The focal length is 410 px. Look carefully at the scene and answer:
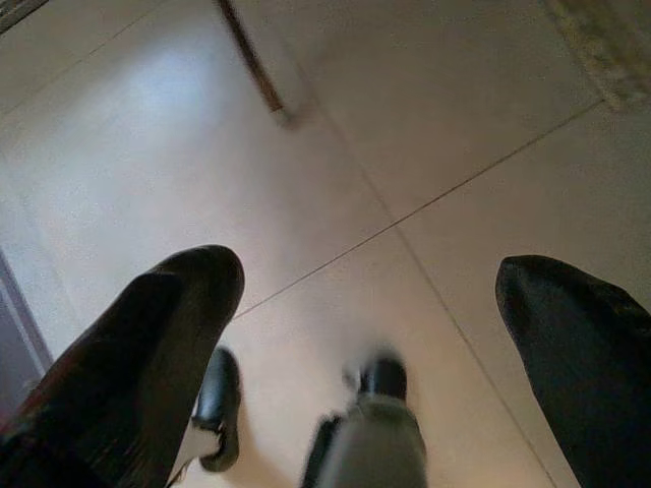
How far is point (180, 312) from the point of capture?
0.070 metres

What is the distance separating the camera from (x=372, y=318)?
660mm

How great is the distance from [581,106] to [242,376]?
27.32 inches

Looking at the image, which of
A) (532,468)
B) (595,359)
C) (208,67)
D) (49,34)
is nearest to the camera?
(595,359)

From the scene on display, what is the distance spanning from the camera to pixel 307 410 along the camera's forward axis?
26.17 inches

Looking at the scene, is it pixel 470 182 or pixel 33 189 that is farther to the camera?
pixel 33 189

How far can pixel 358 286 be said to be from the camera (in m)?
0.666

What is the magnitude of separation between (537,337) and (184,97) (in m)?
0.764

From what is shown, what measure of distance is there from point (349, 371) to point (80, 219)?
55.8cm

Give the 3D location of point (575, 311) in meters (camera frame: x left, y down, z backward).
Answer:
(-0.043, 0.013, -0.071)

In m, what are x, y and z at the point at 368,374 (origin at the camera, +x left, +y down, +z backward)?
(-0.068, 0.212, -0.646)

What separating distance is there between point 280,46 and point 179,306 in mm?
722

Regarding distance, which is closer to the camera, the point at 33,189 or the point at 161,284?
the point at 161,284

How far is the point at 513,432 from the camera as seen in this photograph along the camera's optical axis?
0.625 meters

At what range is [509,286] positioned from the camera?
9.7cm

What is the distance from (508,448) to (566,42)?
0.643 metres

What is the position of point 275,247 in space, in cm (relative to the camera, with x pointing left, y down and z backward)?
(8.4, 1.3, -69.1)

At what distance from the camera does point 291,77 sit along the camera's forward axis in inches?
27.50

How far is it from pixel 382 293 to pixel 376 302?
0.058 feet

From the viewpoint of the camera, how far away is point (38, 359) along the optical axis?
0.761 metres

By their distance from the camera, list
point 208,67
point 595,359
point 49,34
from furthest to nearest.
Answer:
point 49,34 → point 208,67 → point 595,359

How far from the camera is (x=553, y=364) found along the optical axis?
0.079 metres

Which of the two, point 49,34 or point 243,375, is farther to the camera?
point 49,34
